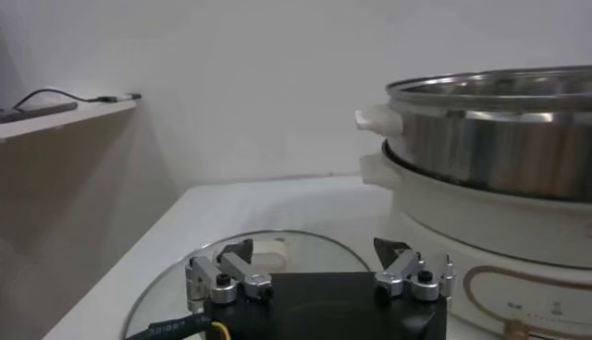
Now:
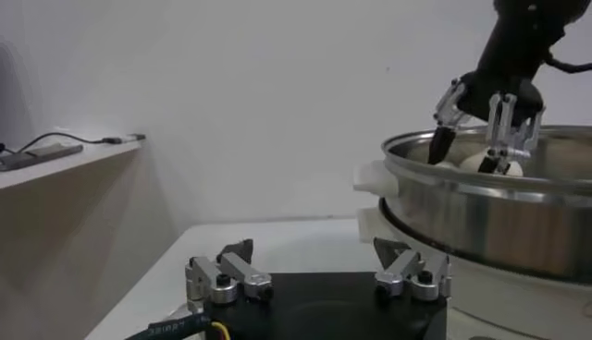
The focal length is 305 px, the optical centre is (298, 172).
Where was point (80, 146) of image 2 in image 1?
[75, 103]
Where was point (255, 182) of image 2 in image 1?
[255, 141]
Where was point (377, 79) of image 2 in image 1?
[379, 31]
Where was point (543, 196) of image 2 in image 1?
[552, 115]
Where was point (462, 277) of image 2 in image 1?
[467, 208]
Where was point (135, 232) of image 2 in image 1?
[136, 194]
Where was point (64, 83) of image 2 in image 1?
[52, 40]
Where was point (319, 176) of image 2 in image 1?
[319, 133]
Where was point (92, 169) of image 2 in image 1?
[89, 131]
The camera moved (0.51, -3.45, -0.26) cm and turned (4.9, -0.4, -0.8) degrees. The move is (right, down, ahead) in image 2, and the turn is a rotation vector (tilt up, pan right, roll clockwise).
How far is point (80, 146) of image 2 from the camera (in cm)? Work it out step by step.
In image 1: (75, 103)
Lens distortion: small
Without the rotation = (75, 103) rotated by (-4.9, 0.4, 0.8) degrees = (83, 127)
Disparity in y = 127 − 146 = -19 px
Pixels from centre = 127 − 172 = -45 px
Depth = (focal length × move down − pixels from centre × move ahead) / disparity = (305 × (-3.45) − (-45) × (-0.26)) / (-19) = (-1052.25 − 11.7) / (-19) = -1063.95 / (-19) = 56.0 cm
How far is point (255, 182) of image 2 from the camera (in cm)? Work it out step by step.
In image 1: (255, 141)
Lens distortion: small
Without the rotation = (255, 141) rotated by (-4.9, 0.4, 0.8) degrees = (258, 167)
Disparity in y = 167 − 182 = -15 px
Pixels from centre = 167 − 172 = -5 px
Depth = (focal length × move down − pixels from centre × move ahead) / disparity = (305 × (-3.45) − (-5) × (-0.26)) / (-15) = (-1052.25 − 1.3) / (-15) = -1053.55 / (-15) = 70.2 cm
